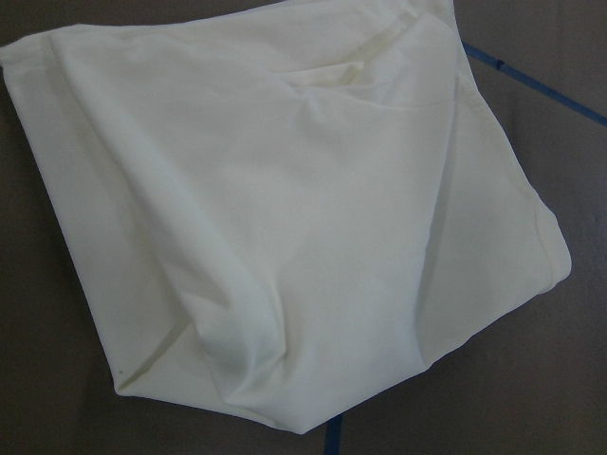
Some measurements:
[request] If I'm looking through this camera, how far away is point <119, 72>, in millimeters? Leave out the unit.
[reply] 239
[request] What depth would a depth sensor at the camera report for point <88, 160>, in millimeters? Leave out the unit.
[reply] 229
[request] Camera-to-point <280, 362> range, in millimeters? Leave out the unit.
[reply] 249
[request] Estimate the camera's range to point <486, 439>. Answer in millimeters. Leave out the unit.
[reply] 324
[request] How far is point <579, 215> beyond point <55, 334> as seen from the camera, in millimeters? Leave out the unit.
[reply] 203
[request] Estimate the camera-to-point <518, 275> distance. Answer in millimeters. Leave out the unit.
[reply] 357
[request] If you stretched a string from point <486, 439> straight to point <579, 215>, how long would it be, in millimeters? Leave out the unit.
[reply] 229
